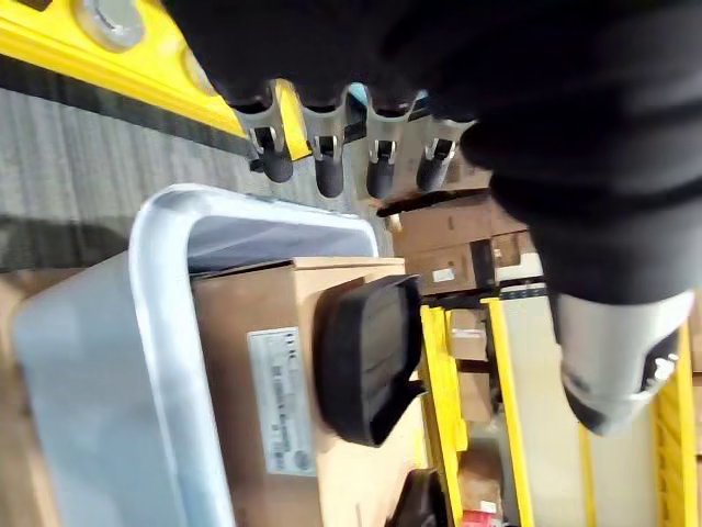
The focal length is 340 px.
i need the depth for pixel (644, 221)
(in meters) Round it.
It's about 0.06 m away.
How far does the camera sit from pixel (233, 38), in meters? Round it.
Estimated at 0.07 m.
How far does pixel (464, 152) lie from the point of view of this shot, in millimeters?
About 79 mm from the camera.
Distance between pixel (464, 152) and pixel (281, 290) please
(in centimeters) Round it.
I'd say 18 cm.
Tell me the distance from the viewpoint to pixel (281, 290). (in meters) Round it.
Looks like 0.24 m.
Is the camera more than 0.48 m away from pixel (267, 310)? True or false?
false
